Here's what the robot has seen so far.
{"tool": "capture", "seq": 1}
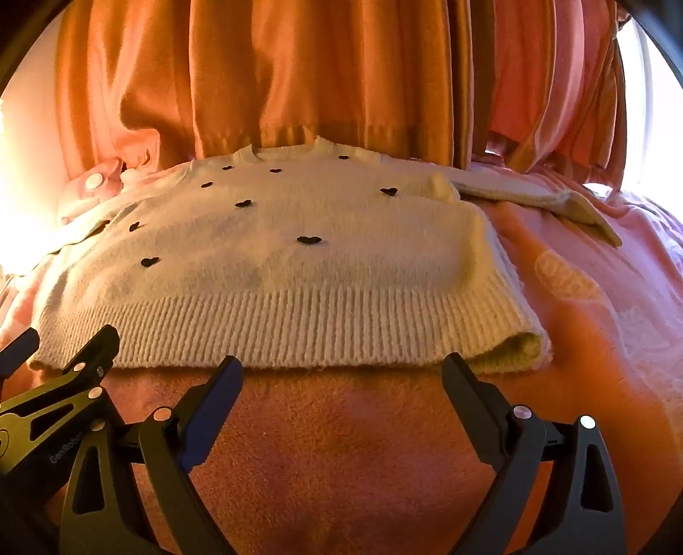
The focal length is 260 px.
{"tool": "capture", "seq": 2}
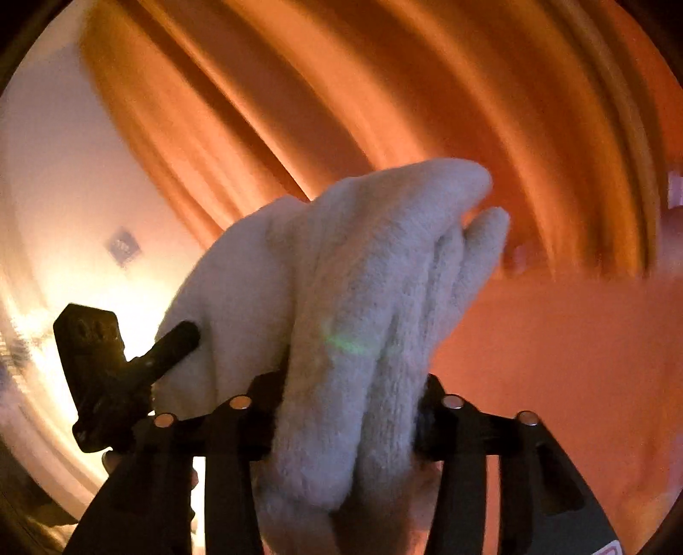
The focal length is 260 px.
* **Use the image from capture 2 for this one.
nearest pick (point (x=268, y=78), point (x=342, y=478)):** point (x=342, y=478)
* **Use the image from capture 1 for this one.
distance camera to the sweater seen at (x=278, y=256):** 21.9 cm
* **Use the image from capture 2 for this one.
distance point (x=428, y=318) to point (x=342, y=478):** 6.1 cm
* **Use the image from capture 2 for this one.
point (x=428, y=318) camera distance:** 8.8 cm
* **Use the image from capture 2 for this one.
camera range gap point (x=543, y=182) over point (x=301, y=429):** 20.1 cm
